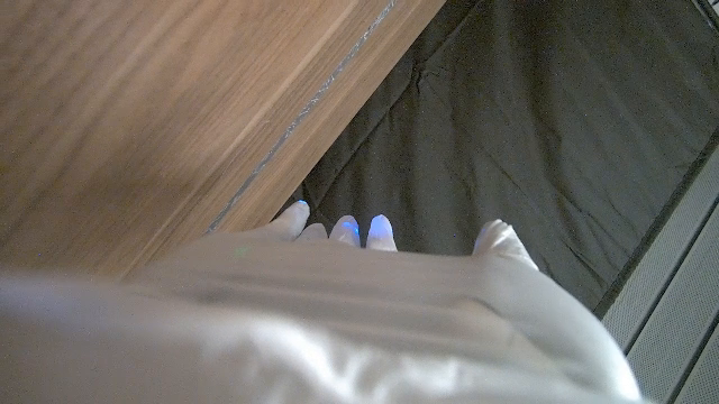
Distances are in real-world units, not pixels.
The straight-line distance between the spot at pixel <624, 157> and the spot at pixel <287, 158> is 0.87 m.
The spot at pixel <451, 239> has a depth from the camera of 0.61 m.
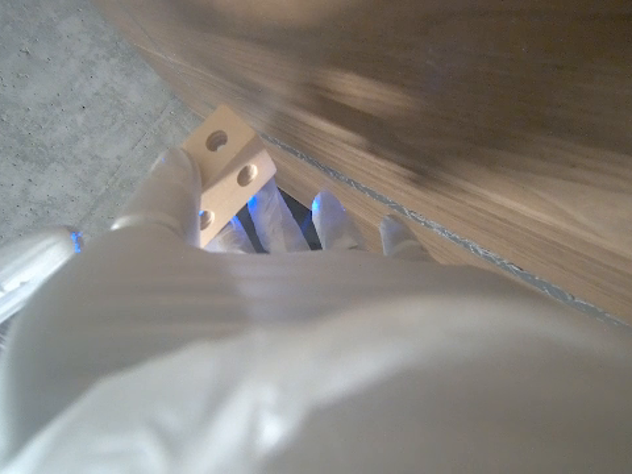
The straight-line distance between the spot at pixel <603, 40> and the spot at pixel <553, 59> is 0.01 m.
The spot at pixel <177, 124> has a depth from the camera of 0.70 m.
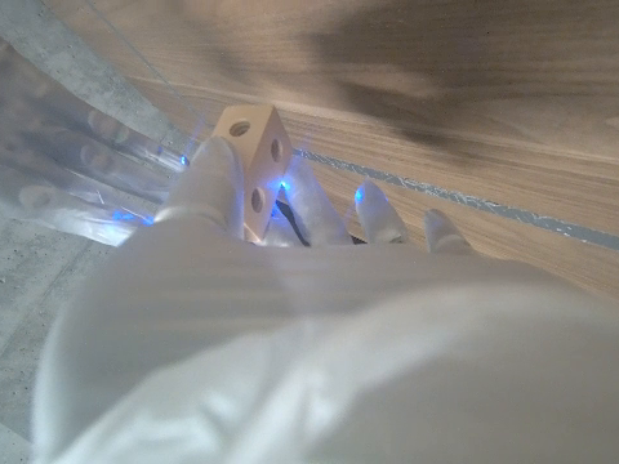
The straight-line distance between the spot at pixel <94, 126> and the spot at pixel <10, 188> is 0.07 m.
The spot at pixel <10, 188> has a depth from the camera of 0.17 m.
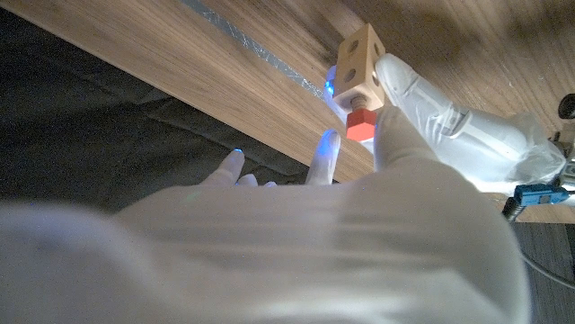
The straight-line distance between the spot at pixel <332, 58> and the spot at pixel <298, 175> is 0.38 m.
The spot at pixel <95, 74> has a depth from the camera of 0.38 m.
